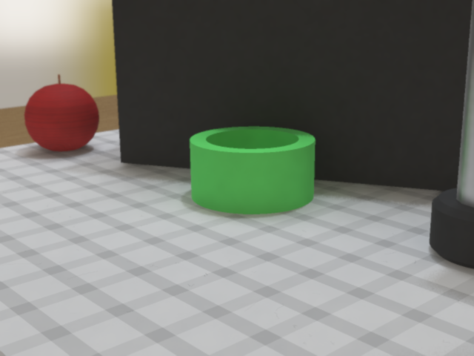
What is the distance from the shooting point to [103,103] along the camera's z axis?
5.278m

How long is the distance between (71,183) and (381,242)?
28.8 centimetres

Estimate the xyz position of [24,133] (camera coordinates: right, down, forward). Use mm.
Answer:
(-1320, -278, 4175)

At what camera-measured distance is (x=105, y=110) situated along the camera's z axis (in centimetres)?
494.2

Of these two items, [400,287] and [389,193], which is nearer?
[400,287]

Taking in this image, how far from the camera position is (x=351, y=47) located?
0.557m

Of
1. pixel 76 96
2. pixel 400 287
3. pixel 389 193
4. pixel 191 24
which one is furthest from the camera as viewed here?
pixel 76 96

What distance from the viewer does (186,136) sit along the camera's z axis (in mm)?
631

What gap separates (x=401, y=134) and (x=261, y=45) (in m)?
0.141

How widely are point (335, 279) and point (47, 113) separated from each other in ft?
1.315

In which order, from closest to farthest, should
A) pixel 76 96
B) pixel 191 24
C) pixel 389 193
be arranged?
pixel 389 193, pixel 191 24, pixel 76 96

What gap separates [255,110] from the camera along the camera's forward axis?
0.600 meters

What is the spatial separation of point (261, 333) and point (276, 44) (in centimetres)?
31.1

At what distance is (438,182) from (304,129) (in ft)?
0.399

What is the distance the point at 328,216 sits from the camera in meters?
0.506

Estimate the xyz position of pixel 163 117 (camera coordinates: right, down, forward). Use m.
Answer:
(-0.069, -0.057, 0.634)

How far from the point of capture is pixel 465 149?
1.350 ft

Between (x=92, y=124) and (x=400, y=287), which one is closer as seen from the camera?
(x=400, y=287)

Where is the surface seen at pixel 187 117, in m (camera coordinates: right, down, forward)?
(-0.046, -0.056, 0.626)

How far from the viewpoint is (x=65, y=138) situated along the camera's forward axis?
0.692m

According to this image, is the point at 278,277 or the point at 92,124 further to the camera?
the point at 92,124

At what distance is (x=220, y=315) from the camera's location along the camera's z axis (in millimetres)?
353

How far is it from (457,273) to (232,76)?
28.1 cm
